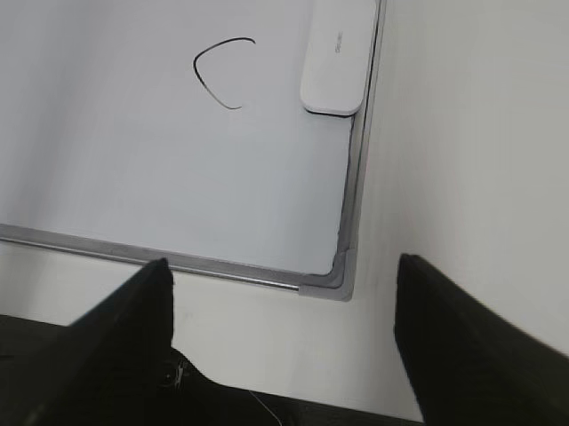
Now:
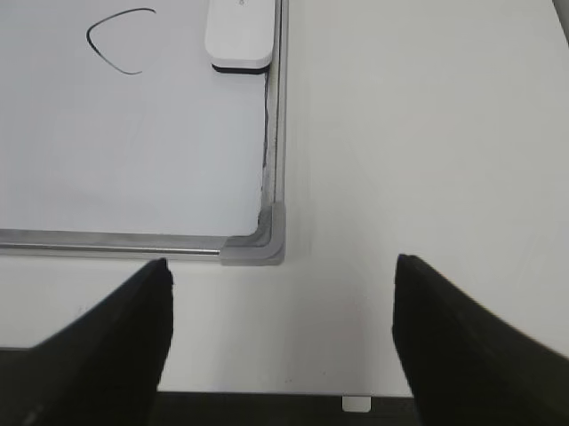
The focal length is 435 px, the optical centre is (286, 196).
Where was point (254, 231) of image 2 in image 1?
[329, 271]
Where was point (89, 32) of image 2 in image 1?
[195, 61]
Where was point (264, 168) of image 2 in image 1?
[342, 213]
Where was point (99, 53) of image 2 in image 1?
[203, 84]
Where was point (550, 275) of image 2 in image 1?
out of view
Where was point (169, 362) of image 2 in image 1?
[253, 371]
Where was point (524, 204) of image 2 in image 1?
out of view
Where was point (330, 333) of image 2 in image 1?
[384, 367]
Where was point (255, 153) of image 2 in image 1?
[335, 197]
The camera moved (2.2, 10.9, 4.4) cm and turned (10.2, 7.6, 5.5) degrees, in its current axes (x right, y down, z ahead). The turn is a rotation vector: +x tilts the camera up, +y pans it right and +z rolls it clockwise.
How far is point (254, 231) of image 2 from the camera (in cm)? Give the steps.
Match in image 1: (329, 271)
Lens distortion: small
Corrected for the turn = (329, 271) rotated by (-10.2, -7.6, -5.5) degrees = (283, 352)
Shift in y = 352 - 231 = 121 px
Pixels from centre = 352 - 196 = 156 px
Depth = (focal length · move down - pixels from centre · move ahead) / shift = (435 · 10.9 - 156 · 4.4) / 121 = (4741.5 - 686.4) / 121 = 4055.1 / 121 = 33.5 cm
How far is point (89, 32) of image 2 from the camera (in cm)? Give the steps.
Match in image 1: (195, 61)
Lens distortion: small
Corrected for the turn = (195, 61) rotated by (-10.2, -7.6, -5.5) degrees = (128, 151)
Shift in y = 151 - 32 = 119 px
Pixels from centre = 151 - 196 = -45 px
Depth = (focal length · move down - pixels from centre · move ahead) / shift = (435 · 10.9 - (-45) · 4.4) / 119 = (4741.5 - (-198)) / 119 = 4939.5 / 119 = 41.5 cm
